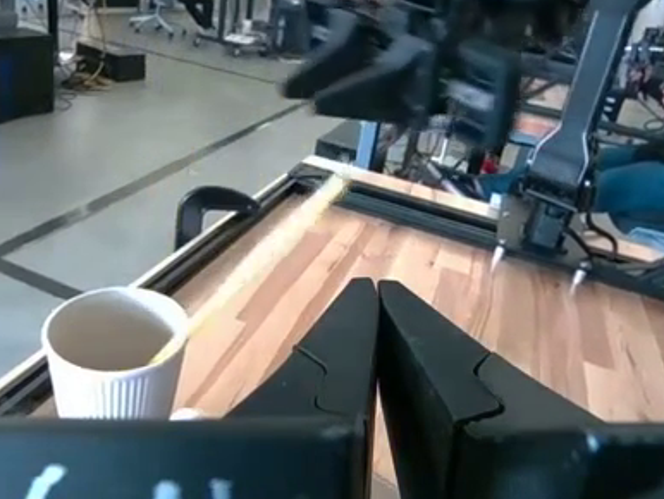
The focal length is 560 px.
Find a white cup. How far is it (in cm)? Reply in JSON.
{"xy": [109, 329], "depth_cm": 37.2}
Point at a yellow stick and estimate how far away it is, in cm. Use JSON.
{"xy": [257, 265], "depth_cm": 64.8}
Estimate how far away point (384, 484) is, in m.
0.41
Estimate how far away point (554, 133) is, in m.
0.72
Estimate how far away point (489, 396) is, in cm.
6.3
